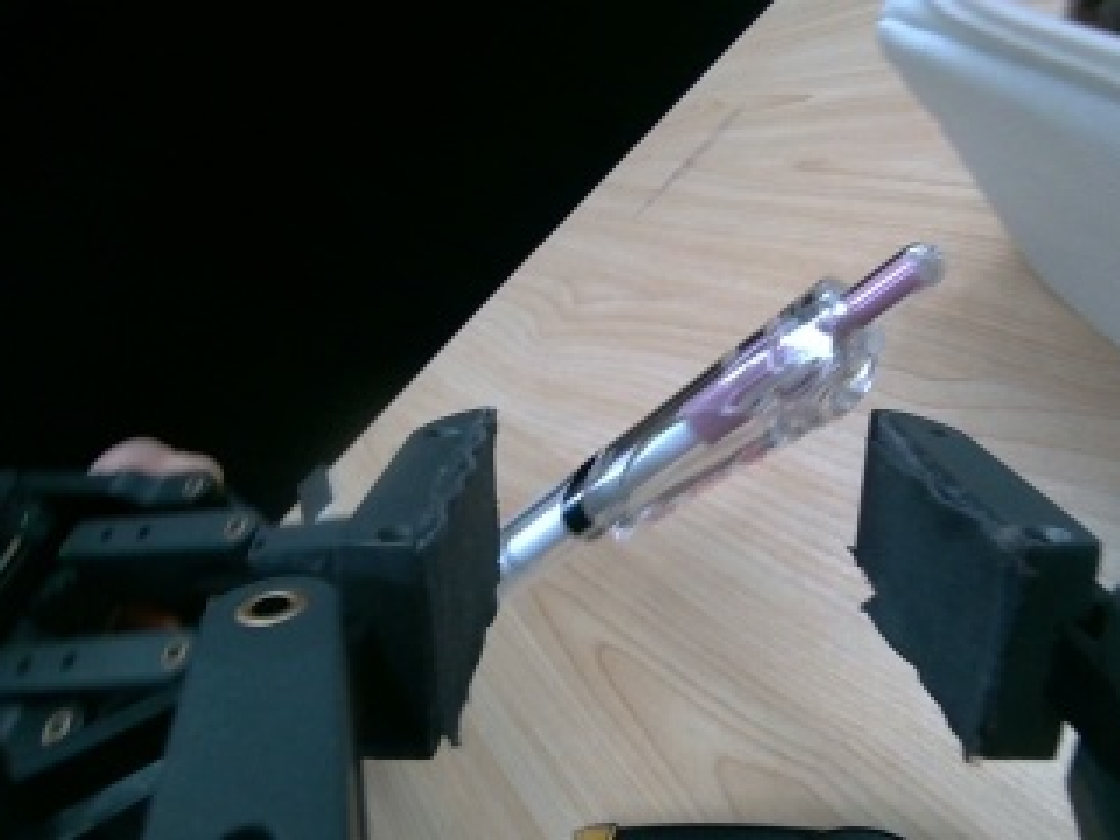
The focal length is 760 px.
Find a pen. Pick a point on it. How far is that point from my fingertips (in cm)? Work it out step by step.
Where the fingertips would meet: pixel (678, 464), depth: about 11.2 cm
Pen: pixel (792, 376), depth: about 9.7 cm
Forward = object depth - fingertip depth = 9.7 - 11.2 = -1.5 cm
Right of the fingertips: about 1.3 cm
Down from the fingertips: about -1.2 cm
Distance = sqrt(forward^2 + right^2 + down^2) = sqrt((-1.5)^2 + 1.3^2 + (-1.2)^2) = 2.3 cm
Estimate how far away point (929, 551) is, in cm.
7.9
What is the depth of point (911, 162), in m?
0.31
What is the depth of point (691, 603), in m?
0.23
